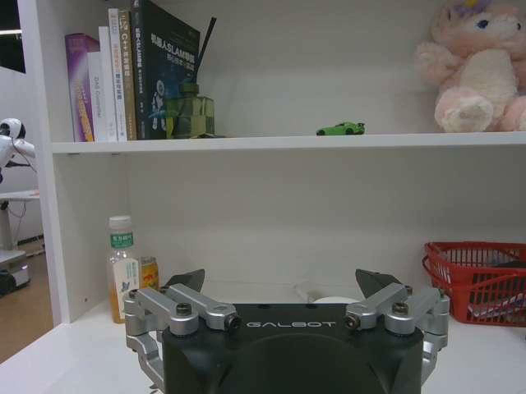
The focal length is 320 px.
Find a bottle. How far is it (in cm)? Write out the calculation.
Position in the image: (123, 264)
Opposite edges: (107, 269), (139, 269)
Span in the image = 139 - 107 = 32 px
True span ≈ 5.8 cm
Distance = focal length · true span / span in the image = 320 · 5.8 / 32 = 58.0 cm
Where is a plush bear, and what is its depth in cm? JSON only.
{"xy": [473, 61], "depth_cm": 58.1}
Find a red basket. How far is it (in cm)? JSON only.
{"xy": [486, 293], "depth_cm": 57.1}
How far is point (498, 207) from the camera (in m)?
0.712
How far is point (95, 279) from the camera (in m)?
0.698
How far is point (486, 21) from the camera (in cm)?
57.6
